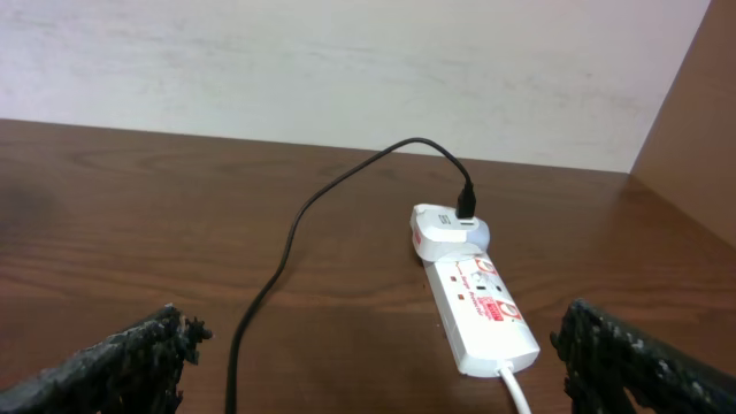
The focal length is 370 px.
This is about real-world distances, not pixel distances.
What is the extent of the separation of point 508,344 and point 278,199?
0.302 meters

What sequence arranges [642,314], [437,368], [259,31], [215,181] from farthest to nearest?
[259,31]
[215,181]
[642,314]
[437,368]

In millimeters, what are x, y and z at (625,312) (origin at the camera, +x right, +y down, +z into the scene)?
(257, 105, 365)

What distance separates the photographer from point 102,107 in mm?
556

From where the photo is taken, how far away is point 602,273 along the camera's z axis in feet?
1.362

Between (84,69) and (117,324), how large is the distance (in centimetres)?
43.7

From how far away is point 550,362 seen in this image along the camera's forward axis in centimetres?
30.0

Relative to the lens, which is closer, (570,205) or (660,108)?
(570,205)

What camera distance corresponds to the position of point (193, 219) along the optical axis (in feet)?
1.323

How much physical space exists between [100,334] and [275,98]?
1.313 ft

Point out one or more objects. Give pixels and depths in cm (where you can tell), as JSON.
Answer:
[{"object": "socket", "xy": [477, 305], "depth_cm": 30.8}, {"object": "cable", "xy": [288, 248]}]

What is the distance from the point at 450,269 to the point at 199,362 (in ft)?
0.715

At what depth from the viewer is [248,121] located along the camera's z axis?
1.921 ft

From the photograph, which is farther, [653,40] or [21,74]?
[653,40]

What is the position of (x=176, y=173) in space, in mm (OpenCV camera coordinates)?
(-245, -42, 484)

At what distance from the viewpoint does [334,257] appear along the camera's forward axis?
380 millimetres

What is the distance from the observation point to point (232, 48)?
0.531 m

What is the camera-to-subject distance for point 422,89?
58.1 cm
